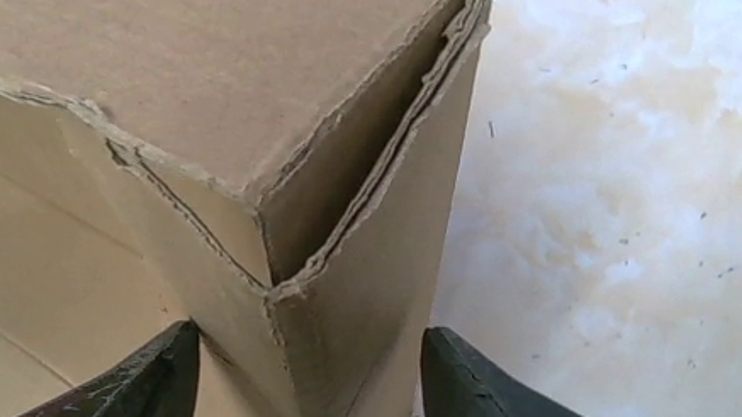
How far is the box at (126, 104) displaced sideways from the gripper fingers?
left 1 in
